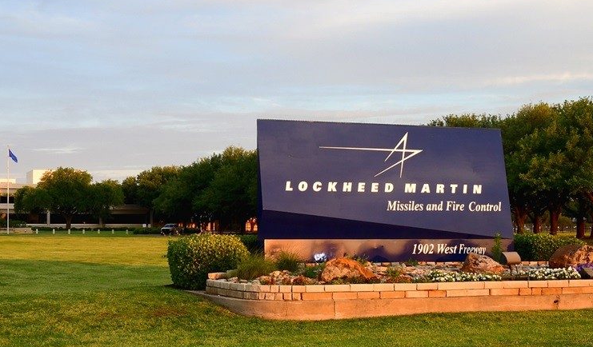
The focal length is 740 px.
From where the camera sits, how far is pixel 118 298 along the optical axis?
13.9 meters

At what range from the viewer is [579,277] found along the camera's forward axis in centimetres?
1471

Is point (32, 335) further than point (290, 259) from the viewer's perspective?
No

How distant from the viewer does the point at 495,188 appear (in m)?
19.2

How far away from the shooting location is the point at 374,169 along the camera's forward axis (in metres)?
17.8

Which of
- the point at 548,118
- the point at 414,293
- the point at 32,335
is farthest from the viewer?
the point at 548,118

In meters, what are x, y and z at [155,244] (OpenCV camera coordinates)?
(-10.12, 5.09, 52.38)

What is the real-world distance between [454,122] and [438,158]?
1871 inches

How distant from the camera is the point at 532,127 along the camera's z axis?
61.8m

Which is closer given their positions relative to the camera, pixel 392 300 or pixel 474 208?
pixel 392 300

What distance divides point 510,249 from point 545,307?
5.50 metres

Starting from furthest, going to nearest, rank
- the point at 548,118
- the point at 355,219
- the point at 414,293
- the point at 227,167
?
the point at 227,167 > the point at 548,118 > the point at 355,219 > the point at 414,293

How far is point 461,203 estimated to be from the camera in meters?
18.8

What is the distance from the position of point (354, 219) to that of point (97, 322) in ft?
23.8

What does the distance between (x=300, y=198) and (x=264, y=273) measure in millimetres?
3042

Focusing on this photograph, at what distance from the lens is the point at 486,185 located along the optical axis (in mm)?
19120

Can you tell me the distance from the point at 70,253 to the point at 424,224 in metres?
24.9

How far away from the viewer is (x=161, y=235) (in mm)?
78032

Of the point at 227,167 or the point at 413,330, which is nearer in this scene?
the point at 413,330

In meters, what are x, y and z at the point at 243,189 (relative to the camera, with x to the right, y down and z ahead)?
(-5.45, 1.69, 75.74)

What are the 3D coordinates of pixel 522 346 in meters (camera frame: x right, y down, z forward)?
(3.00, 2.31, 10.04)

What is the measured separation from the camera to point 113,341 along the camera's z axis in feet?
34.9

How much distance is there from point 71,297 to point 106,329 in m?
3.06
